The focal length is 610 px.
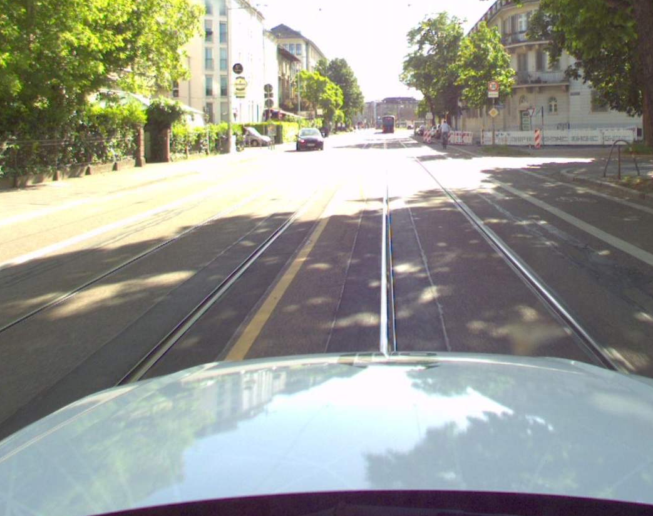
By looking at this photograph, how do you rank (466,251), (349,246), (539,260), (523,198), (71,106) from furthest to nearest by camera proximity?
(71,106)
(523,198)
(349,246)
(466,251)
(539,260)

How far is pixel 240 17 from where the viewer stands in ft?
205

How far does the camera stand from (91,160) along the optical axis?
20680 mm

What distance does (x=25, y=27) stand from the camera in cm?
1613

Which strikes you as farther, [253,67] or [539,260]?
[253,67]

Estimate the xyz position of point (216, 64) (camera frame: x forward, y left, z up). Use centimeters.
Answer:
(5917, 1089, 1891)

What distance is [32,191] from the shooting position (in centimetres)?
1579

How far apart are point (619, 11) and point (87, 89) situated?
1660 cm

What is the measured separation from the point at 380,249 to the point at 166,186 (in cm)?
1128

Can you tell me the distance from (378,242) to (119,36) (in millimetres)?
12050

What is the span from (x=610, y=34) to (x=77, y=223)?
1398cm

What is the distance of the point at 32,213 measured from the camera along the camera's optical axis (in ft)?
41.9

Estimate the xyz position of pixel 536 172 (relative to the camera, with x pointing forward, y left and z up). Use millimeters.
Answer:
(19000, -6826, 2659)

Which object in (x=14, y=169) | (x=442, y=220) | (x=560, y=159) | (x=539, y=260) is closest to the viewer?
(x=539, y=260)

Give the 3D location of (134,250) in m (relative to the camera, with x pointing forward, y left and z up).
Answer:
(8.17, 2.42, 0.15)

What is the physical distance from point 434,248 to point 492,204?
4275mm

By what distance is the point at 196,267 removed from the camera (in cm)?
707

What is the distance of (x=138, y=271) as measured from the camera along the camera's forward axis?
6953mm

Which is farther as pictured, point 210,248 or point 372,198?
point 372,198

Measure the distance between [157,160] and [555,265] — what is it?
76.0 ft

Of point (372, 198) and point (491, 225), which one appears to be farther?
point (372, 198)

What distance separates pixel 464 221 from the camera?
31.2 feet

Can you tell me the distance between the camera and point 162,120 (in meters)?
27.4
